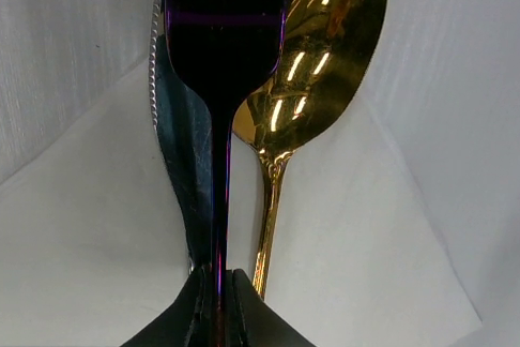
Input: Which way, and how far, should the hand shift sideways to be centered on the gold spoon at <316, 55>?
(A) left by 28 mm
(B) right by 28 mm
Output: (B)
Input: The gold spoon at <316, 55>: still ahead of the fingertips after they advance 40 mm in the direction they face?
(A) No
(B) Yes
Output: (A)
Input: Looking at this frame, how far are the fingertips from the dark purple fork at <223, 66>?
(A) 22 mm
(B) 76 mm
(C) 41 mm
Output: (B)
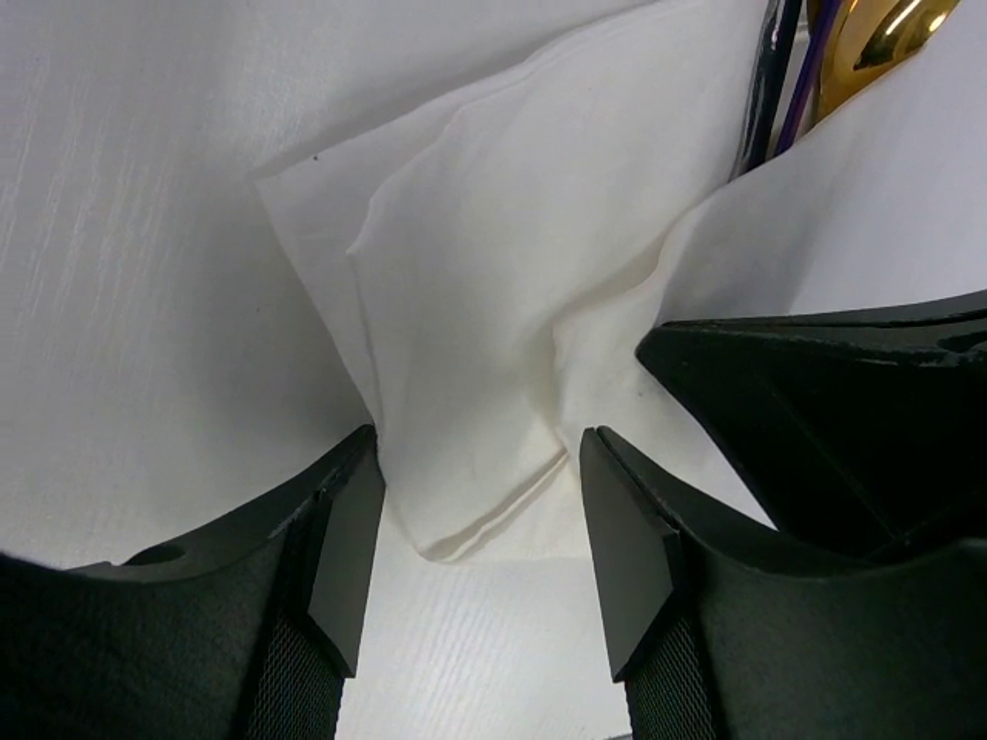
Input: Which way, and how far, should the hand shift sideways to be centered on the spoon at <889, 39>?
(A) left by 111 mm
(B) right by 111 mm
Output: (B)
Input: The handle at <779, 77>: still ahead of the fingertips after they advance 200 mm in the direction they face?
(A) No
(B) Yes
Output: (A)
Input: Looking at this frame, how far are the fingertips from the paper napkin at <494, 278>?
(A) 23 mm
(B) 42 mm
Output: (B)
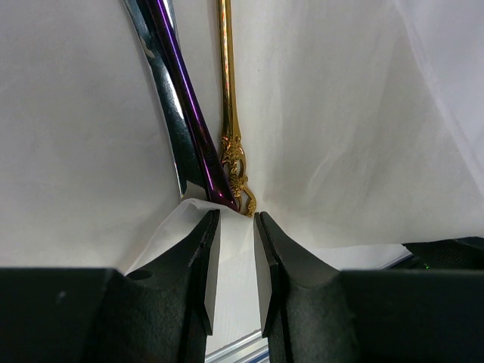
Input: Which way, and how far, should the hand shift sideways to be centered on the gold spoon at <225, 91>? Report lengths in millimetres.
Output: Left by 3 mm
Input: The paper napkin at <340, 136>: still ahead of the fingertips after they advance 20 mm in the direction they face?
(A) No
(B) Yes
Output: (B)
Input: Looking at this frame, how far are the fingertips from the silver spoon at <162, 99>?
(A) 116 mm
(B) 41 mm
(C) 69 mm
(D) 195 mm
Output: (C)
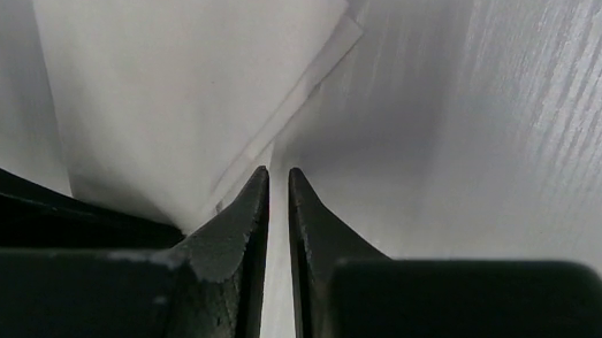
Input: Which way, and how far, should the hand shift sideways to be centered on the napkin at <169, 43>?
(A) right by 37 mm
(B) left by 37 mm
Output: (B)
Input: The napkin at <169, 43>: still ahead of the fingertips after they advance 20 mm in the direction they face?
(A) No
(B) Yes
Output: (B)
